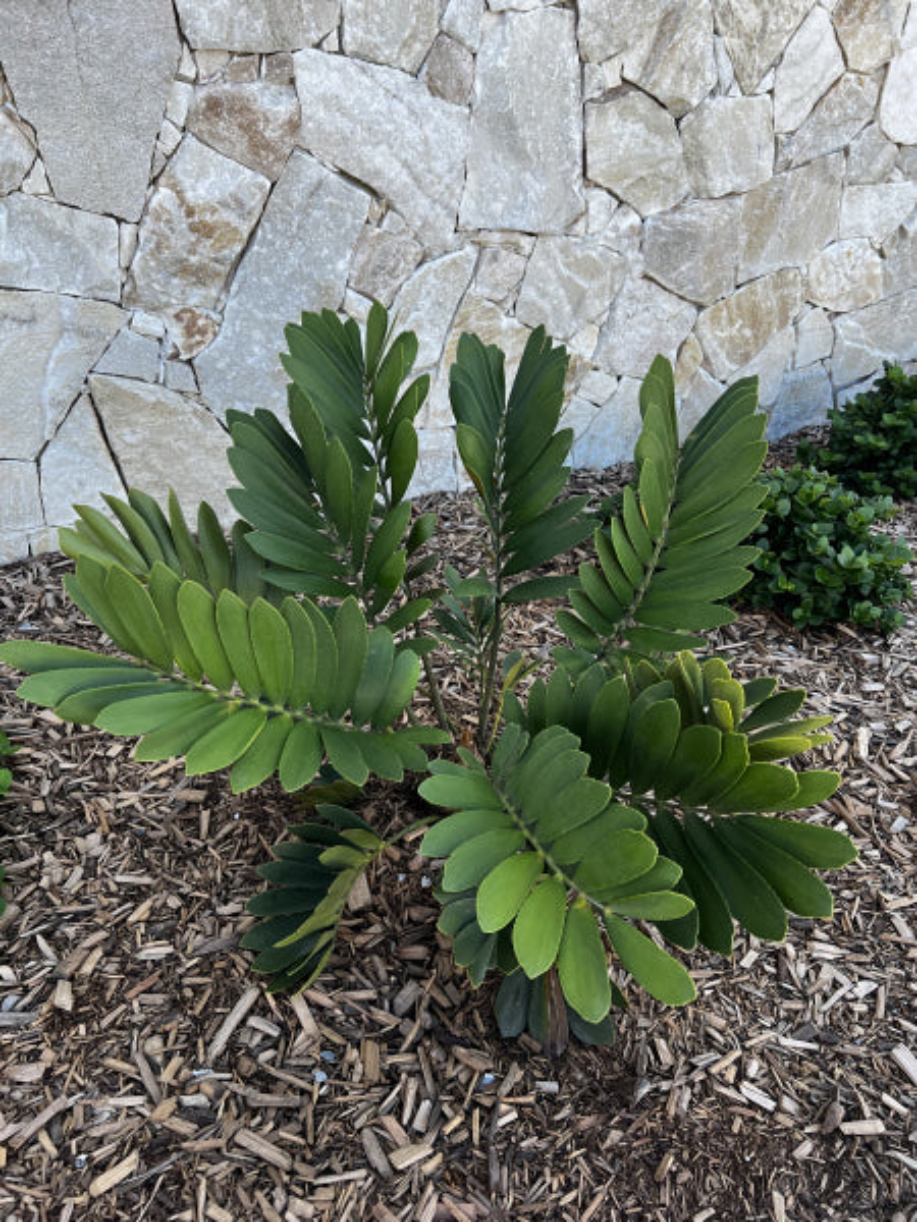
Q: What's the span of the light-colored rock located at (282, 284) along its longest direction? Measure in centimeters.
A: 42.0 centimeters
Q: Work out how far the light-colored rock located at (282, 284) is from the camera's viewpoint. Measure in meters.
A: 2.063 meters
